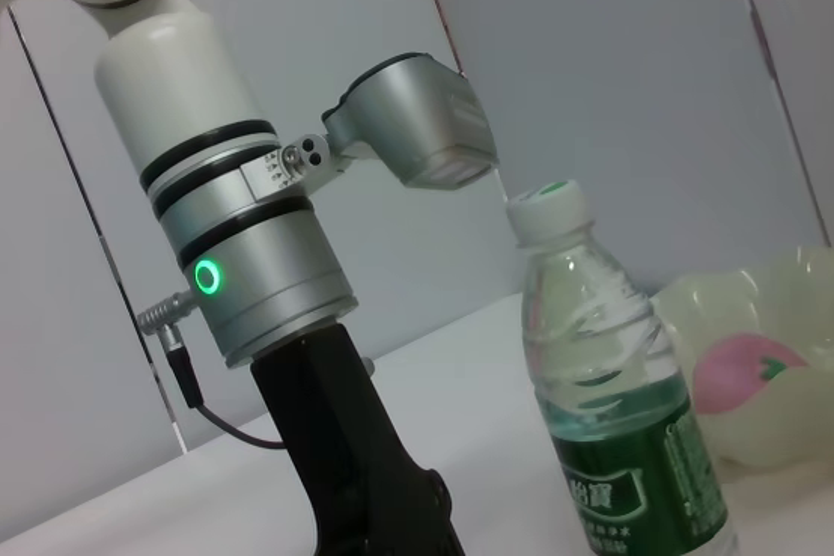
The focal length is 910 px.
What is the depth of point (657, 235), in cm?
78.7
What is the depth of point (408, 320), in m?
0.953
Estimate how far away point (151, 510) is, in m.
0.723
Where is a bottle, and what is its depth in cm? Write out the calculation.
Location: (604, 371)
Edge pixels: (539, 404), (674, 359)
Size in pixels = √((674 - 539)² + (404 - 359)²) = 142 px
True size ≈ 5.8 cm
Depth = focal length × true size / size in pixels = 910 × 5.8 / 142 = 37.2 cm
